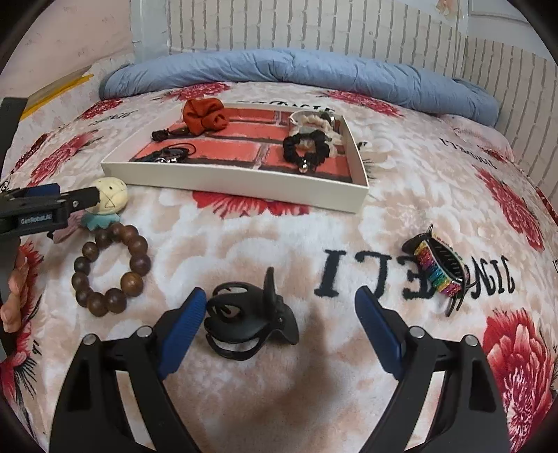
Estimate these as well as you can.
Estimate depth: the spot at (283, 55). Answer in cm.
Around 64.3 centimeters.
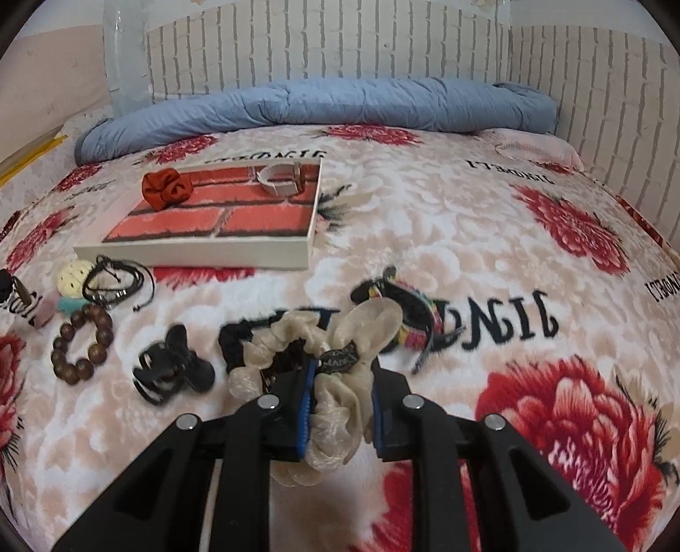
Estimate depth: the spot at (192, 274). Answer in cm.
Around 24.6 centimeters.
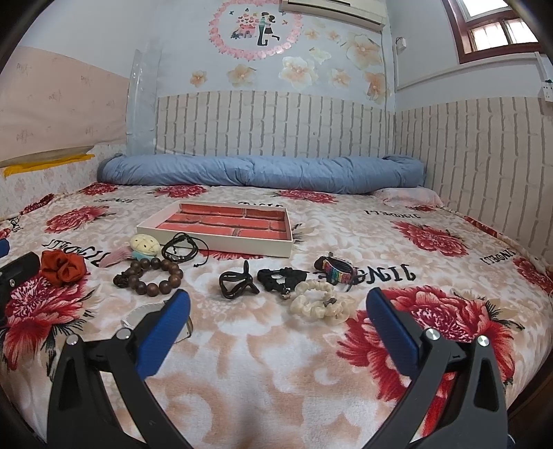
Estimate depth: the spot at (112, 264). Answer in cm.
Around 30.0 centimeters.
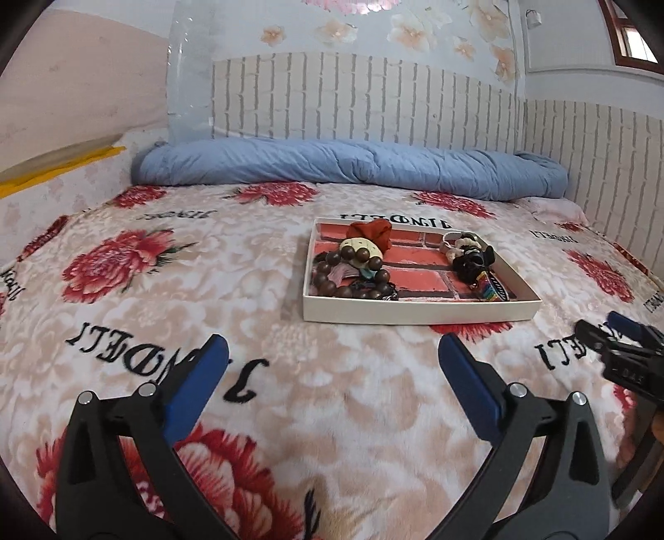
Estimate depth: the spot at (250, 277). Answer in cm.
Around 34.0 centimeters.
